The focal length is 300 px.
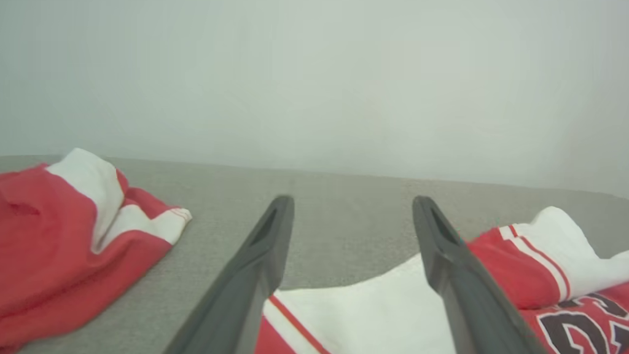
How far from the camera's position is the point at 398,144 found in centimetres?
58.8

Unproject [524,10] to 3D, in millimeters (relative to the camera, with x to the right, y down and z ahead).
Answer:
(364, -292, 489)

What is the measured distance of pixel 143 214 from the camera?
0.245 m

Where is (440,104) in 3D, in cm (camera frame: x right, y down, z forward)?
(24.0, -13.8, 55.6)

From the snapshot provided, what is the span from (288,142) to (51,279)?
423 millimetres

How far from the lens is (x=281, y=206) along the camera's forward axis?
0.101 m

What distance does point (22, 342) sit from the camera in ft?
0.542

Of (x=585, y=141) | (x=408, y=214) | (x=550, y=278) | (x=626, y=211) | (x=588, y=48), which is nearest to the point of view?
(x=550, y=278)

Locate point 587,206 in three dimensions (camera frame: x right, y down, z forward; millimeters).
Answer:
(432, 45, 420)

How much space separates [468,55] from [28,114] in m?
0.744

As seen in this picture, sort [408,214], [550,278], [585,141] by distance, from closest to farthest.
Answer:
[550,278]
[408,214]
[585,141]

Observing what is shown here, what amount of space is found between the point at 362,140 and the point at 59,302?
1.608 ft

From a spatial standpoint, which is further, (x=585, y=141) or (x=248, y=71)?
(x=585, y=141)

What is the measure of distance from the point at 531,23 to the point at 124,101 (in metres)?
0.706

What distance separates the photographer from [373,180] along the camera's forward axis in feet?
1.314

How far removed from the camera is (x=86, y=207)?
0.682ft

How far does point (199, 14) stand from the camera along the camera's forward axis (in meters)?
0.461

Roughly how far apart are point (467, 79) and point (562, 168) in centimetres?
37.1

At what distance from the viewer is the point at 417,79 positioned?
530 millimetres

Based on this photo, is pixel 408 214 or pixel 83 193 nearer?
pixel 83 193

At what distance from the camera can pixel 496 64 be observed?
529mm

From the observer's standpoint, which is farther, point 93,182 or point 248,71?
point 248,71

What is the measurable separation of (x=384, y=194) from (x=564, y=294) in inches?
8.22
